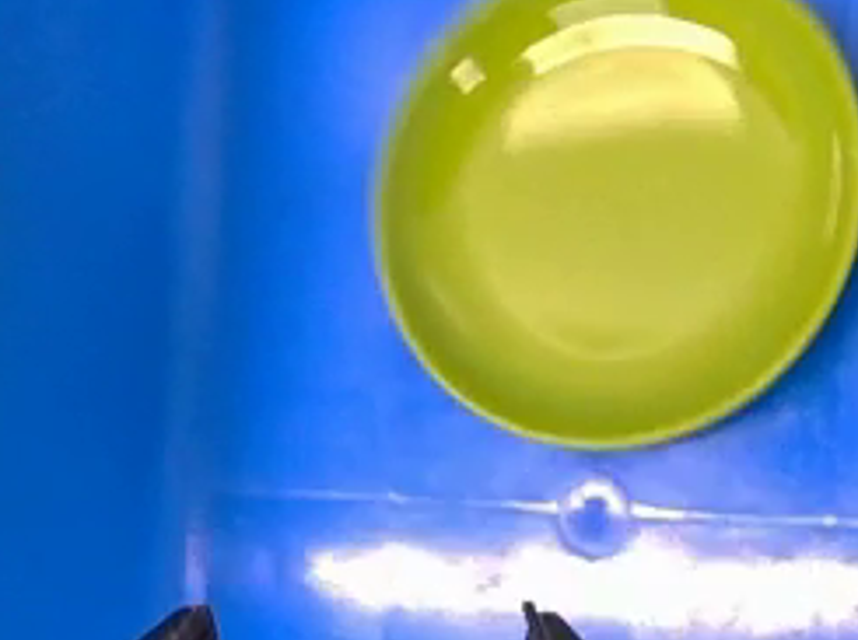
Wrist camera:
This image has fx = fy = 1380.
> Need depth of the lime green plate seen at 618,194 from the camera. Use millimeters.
About 415 millimeters.
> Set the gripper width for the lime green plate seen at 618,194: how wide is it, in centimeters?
About 14.9 centimeters.
